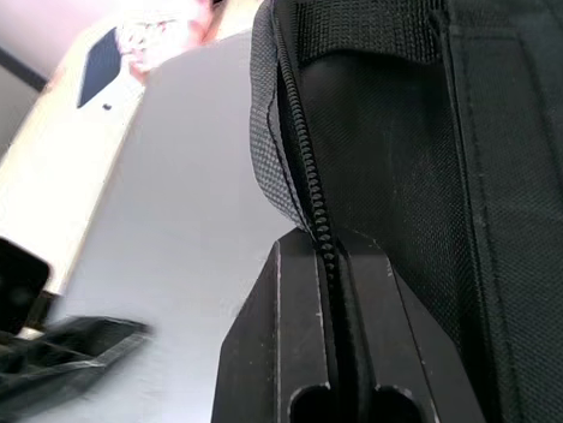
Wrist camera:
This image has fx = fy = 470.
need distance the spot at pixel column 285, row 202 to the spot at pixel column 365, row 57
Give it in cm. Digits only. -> 7.1
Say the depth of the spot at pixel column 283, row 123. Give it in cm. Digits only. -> 9.8
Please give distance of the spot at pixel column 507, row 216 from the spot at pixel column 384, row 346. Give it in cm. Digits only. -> 5.6
